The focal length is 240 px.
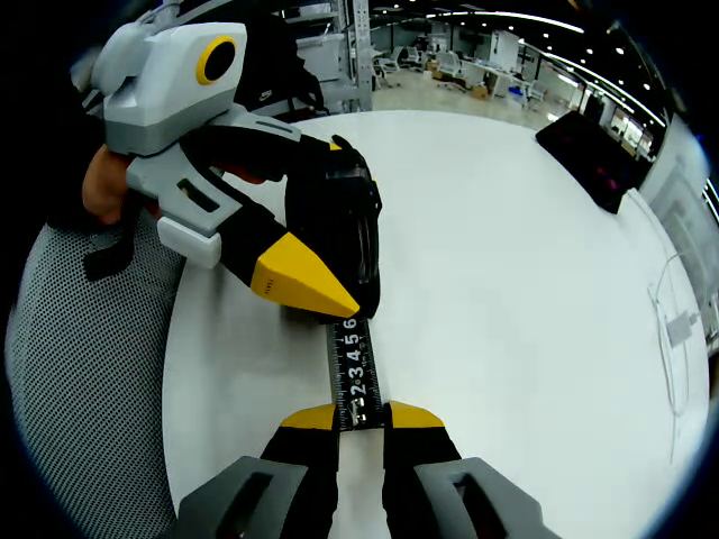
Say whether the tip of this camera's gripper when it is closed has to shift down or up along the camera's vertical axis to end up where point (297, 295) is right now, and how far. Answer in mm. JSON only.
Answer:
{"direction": "up", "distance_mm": 57}

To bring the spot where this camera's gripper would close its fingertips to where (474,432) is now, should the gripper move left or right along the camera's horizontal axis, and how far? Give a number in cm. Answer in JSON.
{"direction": "right", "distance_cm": 6.5}

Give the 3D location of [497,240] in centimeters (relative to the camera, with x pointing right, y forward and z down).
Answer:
(12.1, 18.5, -4.0)

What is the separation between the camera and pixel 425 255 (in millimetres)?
180

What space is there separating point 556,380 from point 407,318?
0.128 metres

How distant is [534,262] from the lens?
0.173 m

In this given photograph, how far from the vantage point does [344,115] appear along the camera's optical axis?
353mm

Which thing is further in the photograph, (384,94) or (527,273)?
(384,94)

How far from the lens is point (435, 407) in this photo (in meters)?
0.125

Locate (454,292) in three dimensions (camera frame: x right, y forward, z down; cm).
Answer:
(6.7, 16.2, 0.5)

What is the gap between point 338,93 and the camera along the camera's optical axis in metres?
0.687

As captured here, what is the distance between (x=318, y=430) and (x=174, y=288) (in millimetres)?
217

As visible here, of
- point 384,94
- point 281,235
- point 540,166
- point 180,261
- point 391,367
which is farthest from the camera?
point 384,94

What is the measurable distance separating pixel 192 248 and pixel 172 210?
0.068 feet

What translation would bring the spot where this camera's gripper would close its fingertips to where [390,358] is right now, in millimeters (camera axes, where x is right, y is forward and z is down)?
(14, 16, -16)

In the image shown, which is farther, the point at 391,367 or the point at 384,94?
the point at 384,94

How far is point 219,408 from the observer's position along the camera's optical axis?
12.6cm

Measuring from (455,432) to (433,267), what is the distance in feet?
0.386

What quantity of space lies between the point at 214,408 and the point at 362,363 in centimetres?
11.2

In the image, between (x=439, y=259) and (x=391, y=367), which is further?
(x=439, y=259)

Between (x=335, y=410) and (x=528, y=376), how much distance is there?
13.2cm

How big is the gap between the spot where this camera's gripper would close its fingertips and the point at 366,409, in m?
0.019

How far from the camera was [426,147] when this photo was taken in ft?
0.881

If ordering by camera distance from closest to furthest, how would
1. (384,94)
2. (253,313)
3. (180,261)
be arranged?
1. (253,313)
2. (180,261)
3. (384,94)

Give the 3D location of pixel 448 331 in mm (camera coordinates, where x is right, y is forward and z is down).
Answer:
(58, 148, 31)

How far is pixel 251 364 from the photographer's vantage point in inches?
5.62

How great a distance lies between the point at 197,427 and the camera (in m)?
0.116
